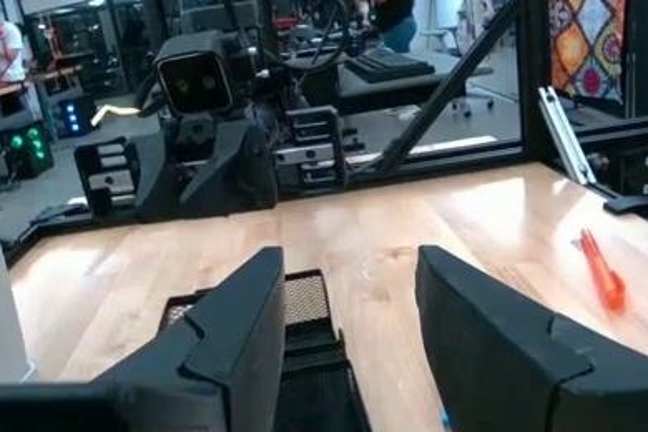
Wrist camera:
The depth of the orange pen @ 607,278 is 43.7 centimetres.
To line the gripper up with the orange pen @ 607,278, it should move 24.4 centimetres right and 17.6 centimetres down.
